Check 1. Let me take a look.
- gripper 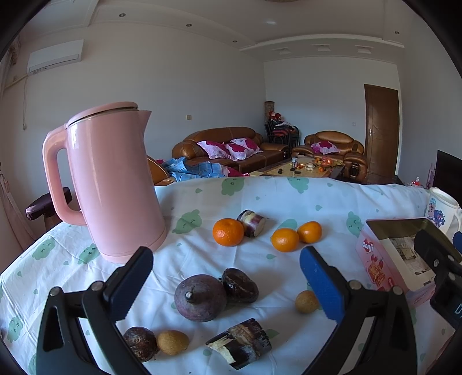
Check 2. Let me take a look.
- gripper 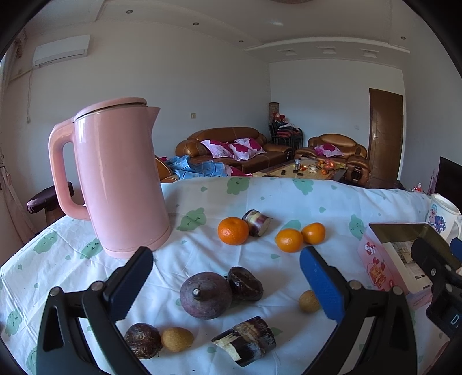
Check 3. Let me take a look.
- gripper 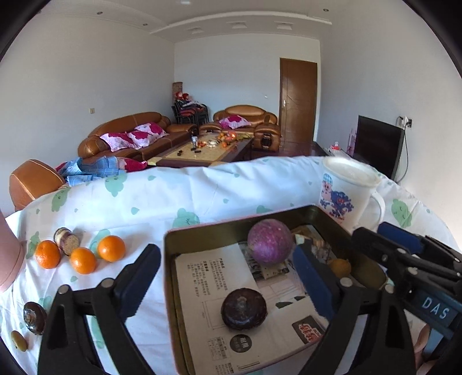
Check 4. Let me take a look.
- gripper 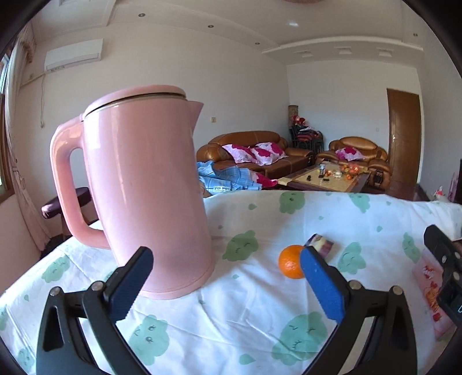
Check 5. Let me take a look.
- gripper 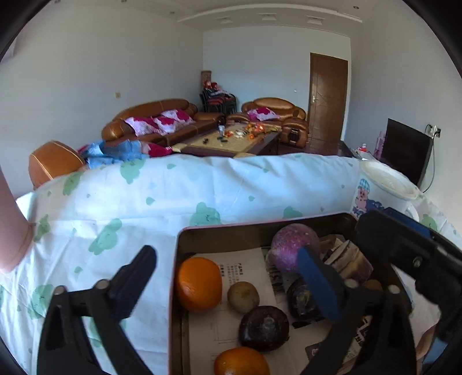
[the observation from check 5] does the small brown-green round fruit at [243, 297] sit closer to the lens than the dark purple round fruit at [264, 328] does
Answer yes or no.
No
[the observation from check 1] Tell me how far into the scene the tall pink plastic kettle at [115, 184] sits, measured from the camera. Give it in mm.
The scene depth at the tall pink plastic kettle at [115, 184] is 201 mm.
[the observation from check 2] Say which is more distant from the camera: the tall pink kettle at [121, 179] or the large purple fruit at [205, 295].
Comparing the large purple fruit at [205, 295] and the tall pink kettle at [121, 179], the more distant object is the tall pink kettle.
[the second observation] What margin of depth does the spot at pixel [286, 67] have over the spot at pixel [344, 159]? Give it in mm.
Relative to the camera, the spot at pixel [286, 67] is deeper than the spot at pixel [344, 159] by 702 mm.
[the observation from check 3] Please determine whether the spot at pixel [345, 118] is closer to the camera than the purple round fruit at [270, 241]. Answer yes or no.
No
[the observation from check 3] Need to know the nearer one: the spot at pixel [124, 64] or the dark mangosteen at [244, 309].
Of the dark mangosteen at [244, 309] and the spot at pixel [124, 64], the one nearer the lens is the dark mangosteen at [244, 309].
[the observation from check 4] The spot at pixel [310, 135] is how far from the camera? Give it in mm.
Seen from the camera, the spot at pixel [310, 135] lies at a depth of 3426 mm.
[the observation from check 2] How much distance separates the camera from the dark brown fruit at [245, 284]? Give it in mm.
The scene depth at the dark brown fruit at [245, 284] is 156 mm.
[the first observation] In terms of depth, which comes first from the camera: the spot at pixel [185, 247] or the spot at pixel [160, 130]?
Of the spot at pixel [185, 247] and the spot at pixel [160, 130], the lower depth value goes to the spot at pixel [185, 247].
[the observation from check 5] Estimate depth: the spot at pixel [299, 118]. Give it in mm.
The spot at pixel [299, 118] has a depth from the camera of 3067 mm.
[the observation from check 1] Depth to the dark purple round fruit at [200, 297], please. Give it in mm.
The dark purple round fruit at [200, 297] lies at roughly 134 mm from the camera.
